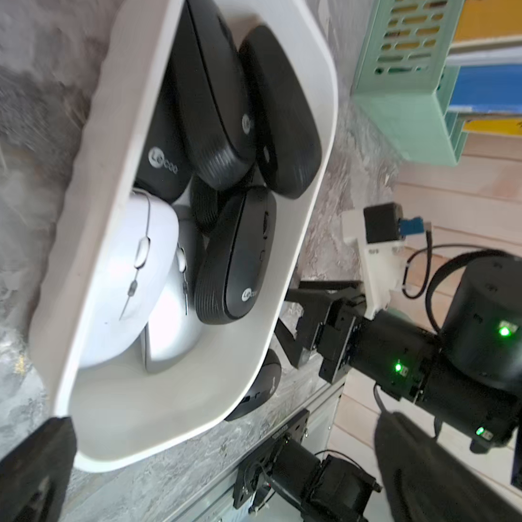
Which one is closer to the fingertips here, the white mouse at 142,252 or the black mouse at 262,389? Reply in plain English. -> The white mouse is the closer one.
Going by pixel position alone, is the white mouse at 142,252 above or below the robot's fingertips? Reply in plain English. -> The white mouse at 142,252 appears above the robot's fingertips in the picture.
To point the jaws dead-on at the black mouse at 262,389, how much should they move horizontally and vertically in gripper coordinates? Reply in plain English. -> You'd move 4.2 cm right and 20.1 cm down.
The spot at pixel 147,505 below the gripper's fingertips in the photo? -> Yes.
